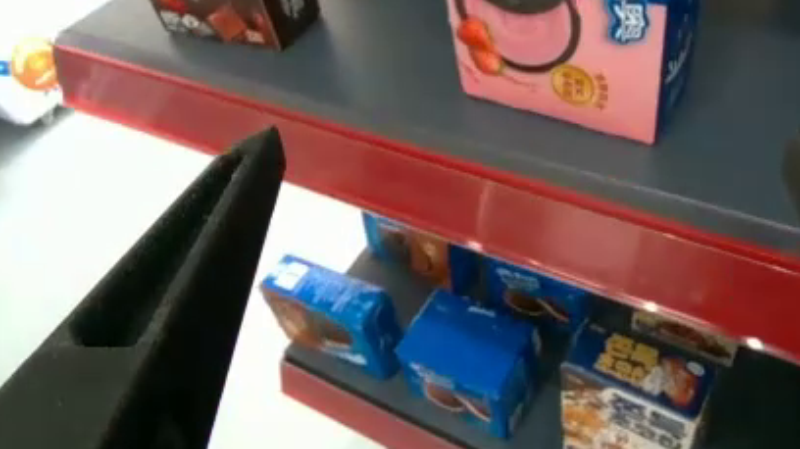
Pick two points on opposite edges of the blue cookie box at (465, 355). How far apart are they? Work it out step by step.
Actual size ≈ 12.5 cm
Edge pixels: (410, 326), (531, 390)
Apparent size = √((531 − 410)² + (390 − 326)²) = 137 px
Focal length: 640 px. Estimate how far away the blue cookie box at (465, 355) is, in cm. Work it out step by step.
Depth = focal length × actual size ÷ apparent size = 640 × 12.5 ÷ 137 = 58.4 cm
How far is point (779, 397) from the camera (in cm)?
58.5
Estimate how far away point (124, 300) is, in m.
0.09
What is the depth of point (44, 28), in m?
1.90
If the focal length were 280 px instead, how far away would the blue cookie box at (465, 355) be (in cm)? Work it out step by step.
Depth = focal length × actual size ÷ apparent size = 280 × 12.5 ÷ 137 = 25.5 cm
